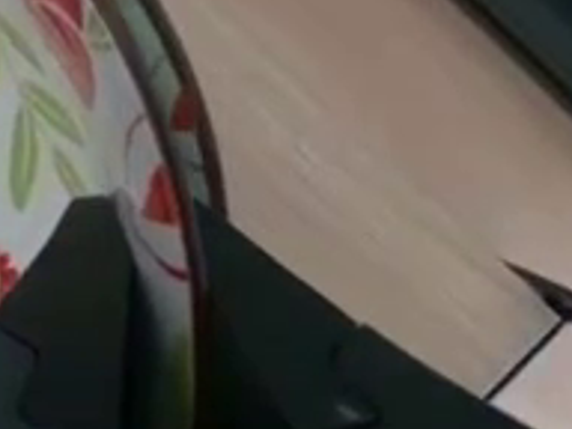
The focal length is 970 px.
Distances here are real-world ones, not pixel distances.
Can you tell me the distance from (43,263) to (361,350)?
0.03m

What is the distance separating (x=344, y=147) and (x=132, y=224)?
126mm

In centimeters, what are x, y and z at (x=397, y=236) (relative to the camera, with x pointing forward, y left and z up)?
(22.3, -2.3, -0.4)

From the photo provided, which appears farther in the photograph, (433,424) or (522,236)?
(522,236)

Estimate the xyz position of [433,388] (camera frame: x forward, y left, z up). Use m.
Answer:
(0.073, -0.010, -0.012)

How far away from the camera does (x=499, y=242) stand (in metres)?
0.23

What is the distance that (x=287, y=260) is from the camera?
0.721 ft

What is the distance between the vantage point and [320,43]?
0.21 m

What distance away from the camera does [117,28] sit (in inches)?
3.48

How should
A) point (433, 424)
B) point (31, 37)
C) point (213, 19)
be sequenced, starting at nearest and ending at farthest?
1. point (433, 424)
2. point (31, 37)
3. point (213, 19)

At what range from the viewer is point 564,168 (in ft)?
0.76

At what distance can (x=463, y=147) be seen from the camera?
0.737 ft

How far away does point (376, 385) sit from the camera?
2.82 inches

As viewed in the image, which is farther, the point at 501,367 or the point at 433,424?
the point at 501,367

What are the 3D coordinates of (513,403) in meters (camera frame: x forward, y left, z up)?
(0.233, -0.047, -0.040)

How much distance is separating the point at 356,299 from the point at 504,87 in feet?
0.18

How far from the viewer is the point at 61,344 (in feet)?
0.23

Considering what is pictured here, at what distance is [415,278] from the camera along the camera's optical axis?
22.5 cm

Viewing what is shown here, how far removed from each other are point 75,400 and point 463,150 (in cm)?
17.0

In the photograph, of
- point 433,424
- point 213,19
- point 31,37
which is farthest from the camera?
point 213,19

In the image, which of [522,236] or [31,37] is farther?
[522,236]

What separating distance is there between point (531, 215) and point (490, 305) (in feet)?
0.07
